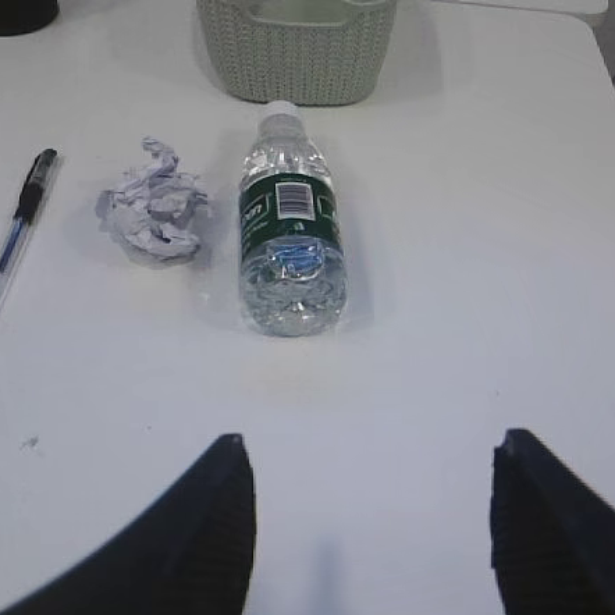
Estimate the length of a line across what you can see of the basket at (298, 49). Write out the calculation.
Physical size ≈ 13.6 cm
Edges: (208, 53), (386, 53)
Size in the image = 386 - 208 = 178 px
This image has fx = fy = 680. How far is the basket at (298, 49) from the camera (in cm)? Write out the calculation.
Distance = focal length * physical size / size in the image = 680 * 13.6 / 178 = 52.0 cm
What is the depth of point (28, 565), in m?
0.315
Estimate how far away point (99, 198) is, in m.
0.423
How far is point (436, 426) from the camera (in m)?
0.382
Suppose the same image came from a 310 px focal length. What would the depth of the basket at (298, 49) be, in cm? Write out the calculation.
Distance = focal length * physical size / size in the image = 310 * 13.6 / 178 = 23.7 cm
